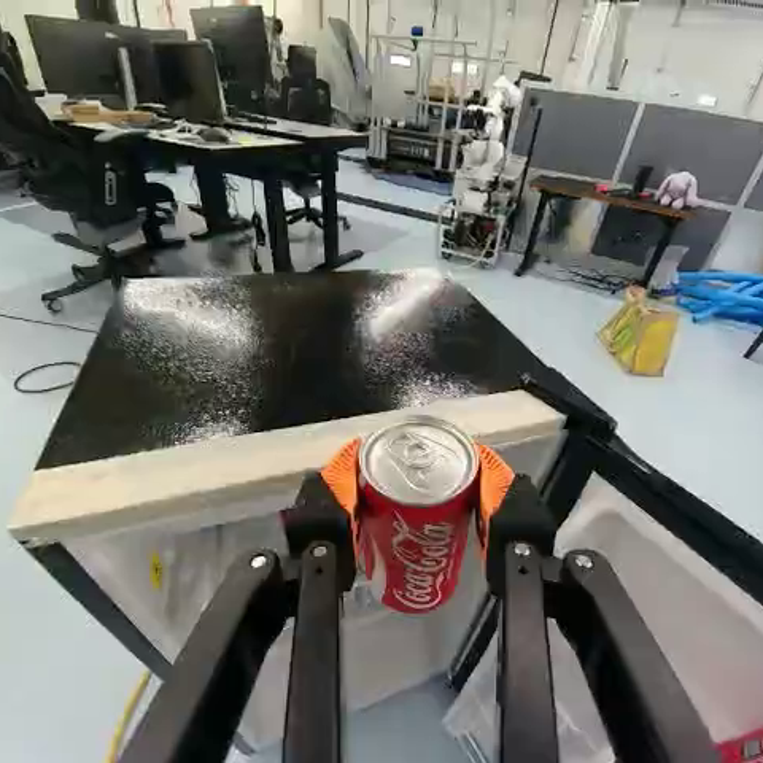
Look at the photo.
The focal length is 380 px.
Q1. If this photo were rotated 90 degrees clockwise, would the yellow bag at (638, 334) end up nearer the bottom or top?
[A] bottom [B] top
A1. [A]

Q2. Moving the yellow bag at (638, 334) which way, left or right, would make it less off-centre in the picture?
[A] left [B] right
A2. [A]

